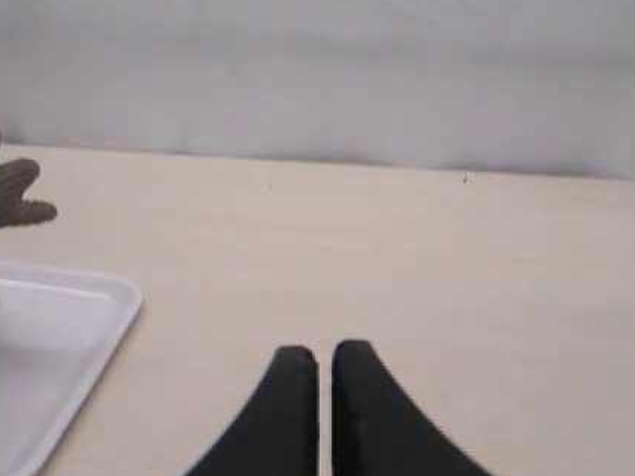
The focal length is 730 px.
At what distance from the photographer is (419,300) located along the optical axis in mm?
491

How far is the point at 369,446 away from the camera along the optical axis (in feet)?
0.27

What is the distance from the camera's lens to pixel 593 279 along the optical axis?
53.1 cm

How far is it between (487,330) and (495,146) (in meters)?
0.24

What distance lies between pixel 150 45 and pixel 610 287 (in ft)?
1.32

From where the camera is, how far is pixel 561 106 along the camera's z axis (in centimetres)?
62.9

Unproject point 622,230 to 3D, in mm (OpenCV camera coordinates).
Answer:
(243, -6, 600)

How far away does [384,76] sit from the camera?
618mm

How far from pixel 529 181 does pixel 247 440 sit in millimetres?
622

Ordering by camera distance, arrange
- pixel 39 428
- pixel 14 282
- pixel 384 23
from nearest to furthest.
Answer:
pixel 39 428
pixel 14 282
pixel 384 23

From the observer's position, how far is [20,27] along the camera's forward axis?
1.977 ft

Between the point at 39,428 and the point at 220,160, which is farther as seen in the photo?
the point at 220,160

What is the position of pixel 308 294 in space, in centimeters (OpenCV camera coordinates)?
(-0.6, 3.8, 48.9)

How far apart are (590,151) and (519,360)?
0.28 meters

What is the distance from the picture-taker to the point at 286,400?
0.10 meters

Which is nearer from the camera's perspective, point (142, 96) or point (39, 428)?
point (39, 428)

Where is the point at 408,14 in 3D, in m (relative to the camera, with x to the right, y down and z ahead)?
(0.072, -0.179, 0.588)

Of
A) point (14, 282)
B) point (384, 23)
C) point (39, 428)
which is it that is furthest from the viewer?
point (384, 23)

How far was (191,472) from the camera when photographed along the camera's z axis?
0.258 feet

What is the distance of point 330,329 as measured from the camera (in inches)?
18.02

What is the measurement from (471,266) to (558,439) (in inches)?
6.63

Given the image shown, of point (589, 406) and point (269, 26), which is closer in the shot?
point (589, 406)

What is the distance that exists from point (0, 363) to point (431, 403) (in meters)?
0.24
